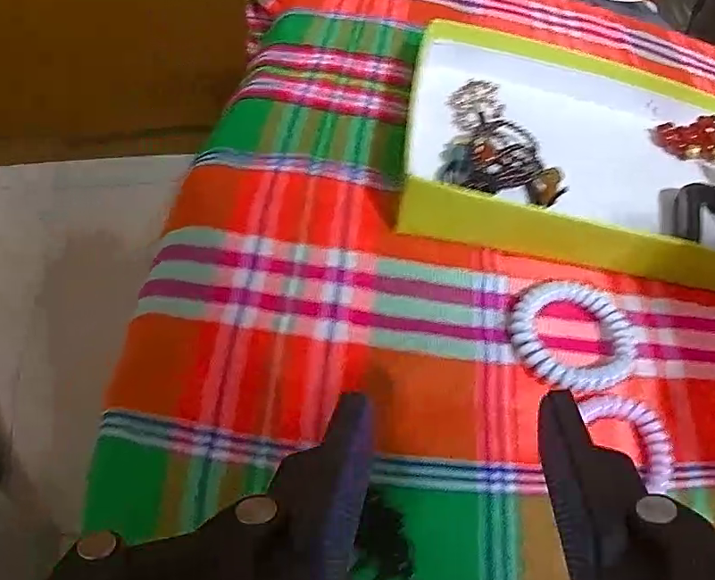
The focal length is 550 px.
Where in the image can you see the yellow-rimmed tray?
(609,243)

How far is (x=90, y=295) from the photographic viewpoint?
78.2 centimetres

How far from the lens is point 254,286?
219 mm

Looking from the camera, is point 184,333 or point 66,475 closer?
point 184,333

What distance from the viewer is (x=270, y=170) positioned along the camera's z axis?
0.837 ft

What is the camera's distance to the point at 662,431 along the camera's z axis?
0.618 ft

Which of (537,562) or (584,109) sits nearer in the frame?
(537,562)

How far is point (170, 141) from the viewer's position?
0.92 m

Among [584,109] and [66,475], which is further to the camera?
[66,475]

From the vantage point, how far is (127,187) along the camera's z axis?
0.90 meters

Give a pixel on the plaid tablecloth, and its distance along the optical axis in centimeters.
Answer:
(253, 315), 21.1 centimeters

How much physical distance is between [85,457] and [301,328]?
0.60m

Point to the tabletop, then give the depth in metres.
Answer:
(287, 352), 0.204 metres

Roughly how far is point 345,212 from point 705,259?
0.560 feet

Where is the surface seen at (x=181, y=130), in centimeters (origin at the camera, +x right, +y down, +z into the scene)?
(-31.5, -26.9, 89.9)

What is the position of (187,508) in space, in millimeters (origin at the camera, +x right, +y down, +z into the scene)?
(-59, 72, 168)

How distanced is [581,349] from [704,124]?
192mm

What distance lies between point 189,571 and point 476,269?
18.6cm

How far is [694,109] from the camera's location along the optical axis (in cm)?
30.9

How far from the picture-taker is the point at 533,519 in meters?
0.17
